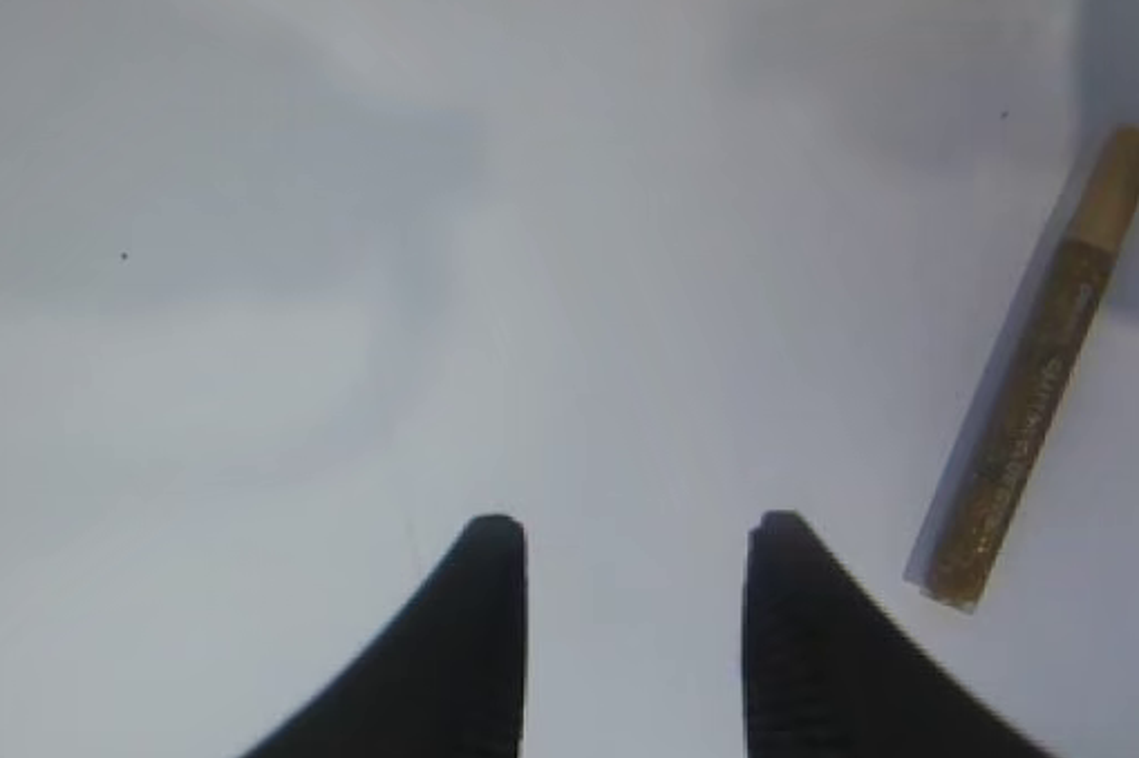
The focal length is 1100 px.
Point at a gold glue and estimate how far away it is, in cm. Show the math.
Location: (1037, 363)
Endpoints: (944, 603), (1138, 129)
Span in pixels = sqrt((1138 - 944)**2 + (603 - 129)**2) = 512 px
Actual span ~ 13.0 cm
Depth = focal length * actual span / span in pixels = 1100 * 13.0 / 512 = 27.9 cm
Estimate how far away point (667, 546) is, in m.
0.283
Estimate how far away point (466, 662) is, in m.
0.087
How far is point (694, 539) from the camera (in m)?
0.283
